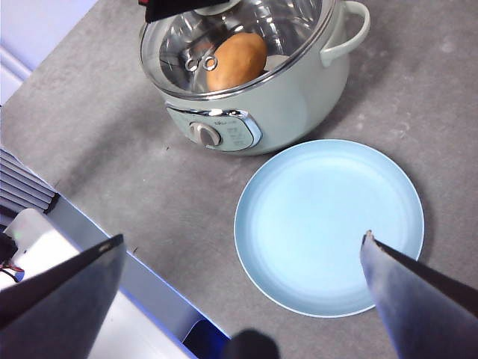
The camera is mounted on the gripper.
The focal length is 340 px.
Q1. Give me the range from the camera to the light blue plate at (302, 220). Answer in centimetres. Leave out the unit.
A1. 39.2

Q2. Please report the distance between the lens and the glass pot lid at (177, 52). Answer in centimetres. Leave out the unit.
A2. 45.8

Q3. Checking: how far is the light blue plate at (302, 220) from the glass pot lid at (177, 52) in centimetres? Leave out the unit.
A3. 27.8

